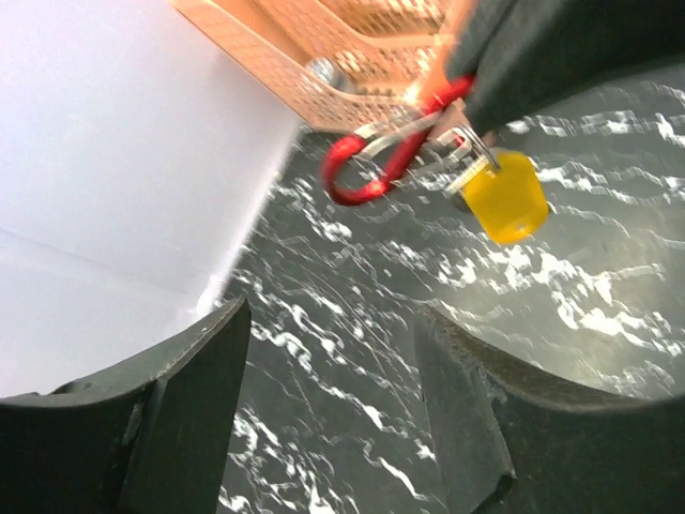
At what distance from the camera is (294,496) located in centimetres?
50.0

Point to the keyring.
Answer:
[375,161]

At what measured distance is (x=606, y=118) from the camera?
422 millimetres

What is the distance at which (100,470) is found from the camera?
6.0 cm

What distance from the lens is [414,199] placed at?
531 mm

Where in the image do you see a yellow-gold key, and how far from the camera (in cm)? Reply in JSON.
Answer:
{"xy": [505, 196], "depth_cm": 12.7}

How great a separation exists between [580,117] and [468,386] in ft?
1.49

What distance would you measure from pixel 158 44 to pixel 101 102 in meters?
0.11

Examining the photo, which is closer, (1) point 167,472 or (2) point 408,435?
(1) point 167,472

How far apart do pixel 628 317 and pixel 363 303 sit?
0.28 m

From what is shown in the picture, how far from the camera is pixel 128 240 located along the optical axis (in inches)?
24.36

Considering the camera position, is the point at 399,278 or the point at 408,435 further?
the point at 399,278

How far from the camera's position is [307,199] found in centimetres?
65.2

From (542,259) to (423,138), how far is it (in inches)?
14.38

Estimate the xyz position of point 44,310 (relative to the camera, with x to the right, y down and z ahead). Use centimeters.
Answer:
(-40.0, 6.9, 57.1)

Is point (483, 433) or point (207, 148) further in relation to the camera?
point (207, 148)

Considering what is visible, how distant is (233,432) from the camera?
0.59m

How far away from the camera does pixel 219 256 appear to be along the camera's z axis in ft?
2.36

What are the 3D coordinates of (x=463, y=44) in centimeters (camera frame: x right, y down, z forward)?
(3.0, -5.0, 9.6)
